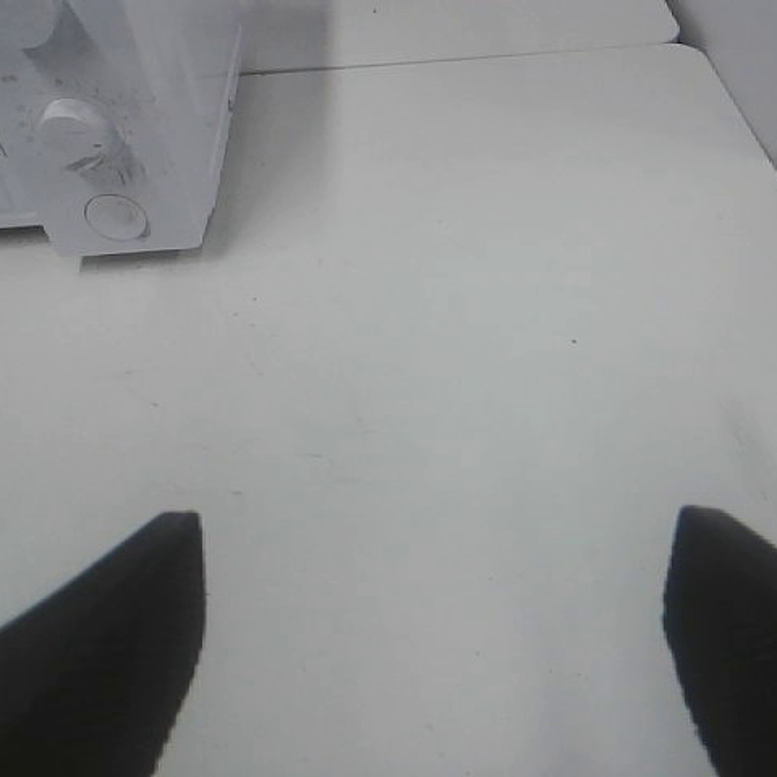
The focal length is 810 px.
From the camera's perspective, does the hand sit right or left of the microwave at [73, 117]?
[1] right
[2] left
1
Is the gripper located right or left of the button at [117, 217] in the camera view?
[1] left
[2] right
2
